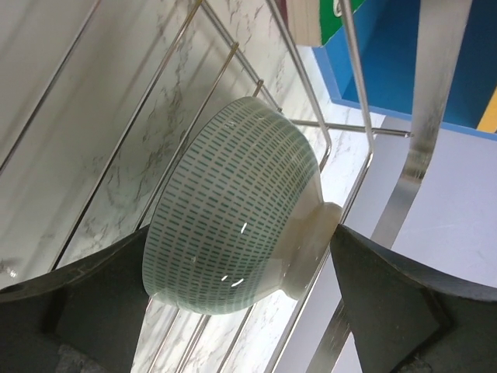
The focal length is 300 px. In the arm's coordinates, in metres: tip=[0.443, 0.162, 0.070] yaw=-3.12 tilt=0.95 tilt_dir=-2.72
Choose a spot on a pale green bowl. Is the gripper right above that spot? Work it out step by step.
Pale green bowl: at (233, 202)
Spot straight below the gripper: (243, 229)
Error right in the image ≈ -0.026 m
Error up in the image ≈ 0.038 m
Image right, in the arm's axes = (cos(yaw), sin(yaw)) = (cos(-3.12), sin(-3.12)) = (-1.000, -0.022)
Image up, in the arm's axes = (-sin(yaw), cos(yaw)) = (0.022, -1.000)
Move = error right · image right + error up · image up = -0.026 · (-1.000, -0.022) + 0.038 · (0.022, -1.000) = (0.027, -0.037) m
Goal = tip + move = (0.443, 0.162) + (0.027, -0.037) = (0.470, 0.125) m
Distance to move = √(0.027² + (-0.037)²) = 0.046 m
Lined up (within 0.02 m)? 0.046 ≥ 0.02, so no
